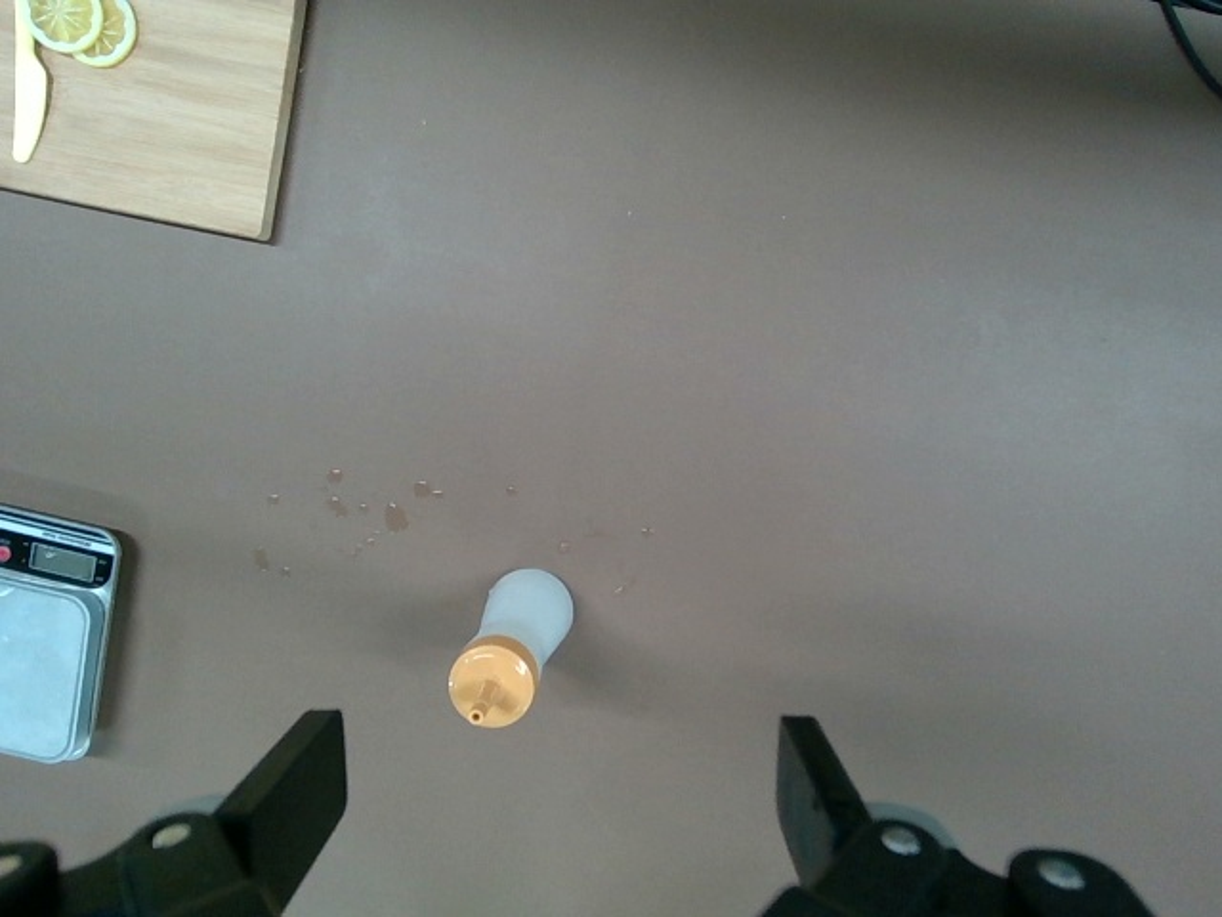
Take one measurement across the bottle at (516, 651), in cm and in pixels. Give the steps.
Real span ≈ 4.6 cm
Endpoints: (478, 632), (543, 664)
Span in the image = sqrt((543 - 478)^2 + (664 - 632)^2) = 72 px
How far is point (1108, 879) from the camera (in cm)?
9.5
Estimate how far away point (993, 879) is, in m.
0.103
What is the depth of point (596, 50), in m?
0.564
